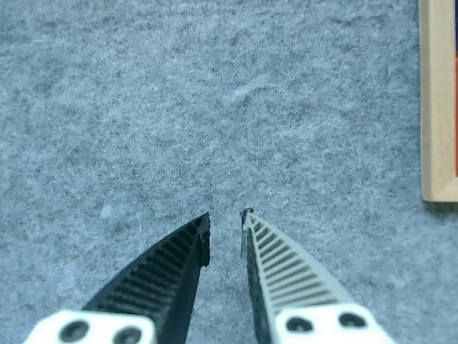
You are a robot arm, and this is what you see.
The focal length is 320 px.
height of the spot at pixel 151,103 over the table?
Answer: 0.0cm
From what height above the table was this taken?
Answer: 14.7cm
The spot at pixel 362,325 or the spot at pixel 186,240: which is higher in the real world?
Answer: The spot at pixel 362,325
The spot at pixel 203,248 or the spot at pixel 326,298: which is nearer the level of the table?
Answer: The spot at pixel 203,248
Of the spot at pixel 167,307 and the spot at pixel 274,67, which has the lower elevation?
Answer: The spot at pixel 274,67
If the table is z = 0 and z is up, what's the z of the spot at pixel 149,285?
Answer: 6.0cm
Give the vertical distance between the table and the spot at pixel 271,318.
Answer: 6.9cm
